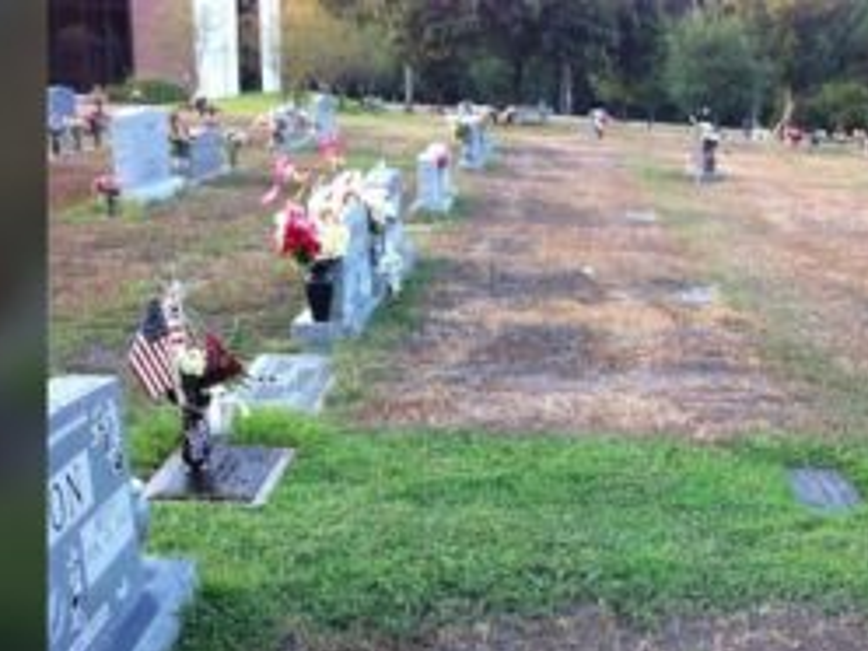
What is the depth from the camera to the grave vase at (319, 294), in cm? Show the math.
Edges: (323, 258), (317, 322)
Actual size parallel to the image plane ≈ 36.7 cm
Apparent size = √((323 − 317)² + (322 − 258)²) = 64 px
Focal length ≈ 1620 px
Distance = focal length × actual size / apparent size = 1620 × 36.7 / 64 = 929.0 cm
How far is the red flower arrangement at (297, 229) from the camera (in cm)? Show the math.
Edges: (288, 200), (307, 265)
Actual size parallel to the image plane ≈ 38.0 cm
Apparent size = √((307 − 288)² + (265 − 200)²) = 68 px
Distance = focal length × actual size / apparent size = 1620 × 38.0 / 68 = 905.3 cm
